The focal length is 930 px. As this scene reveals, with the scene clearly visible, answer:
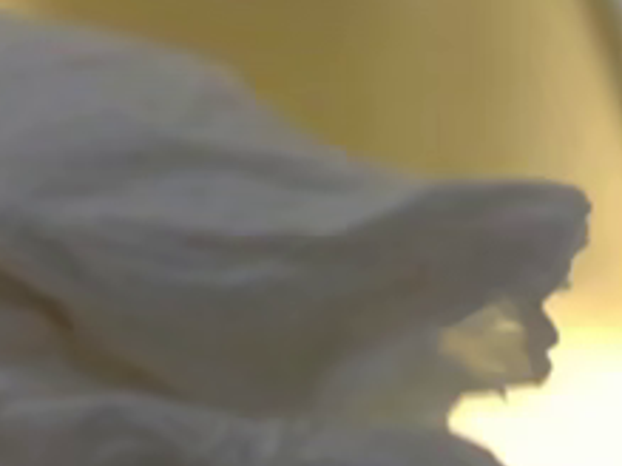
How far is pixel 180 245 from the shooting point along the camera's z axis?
82 mm

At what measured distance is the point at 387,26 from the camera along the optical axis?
128 millimetres

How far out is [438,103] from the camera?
12.9cm

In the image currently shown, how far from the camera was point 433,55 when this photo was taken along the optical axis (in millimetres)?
128

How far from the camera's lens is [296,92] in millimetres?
130

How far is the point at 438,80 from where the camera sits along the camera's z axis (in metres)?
0.129

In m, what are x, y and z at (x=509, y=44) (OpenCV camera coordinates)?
(0.027, -0.026, 0.128)

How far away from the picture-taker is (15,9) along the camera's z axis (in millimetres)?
128

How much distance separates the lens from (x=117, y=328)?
8.4cm

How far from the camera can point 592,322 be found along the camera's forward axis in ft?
0.437
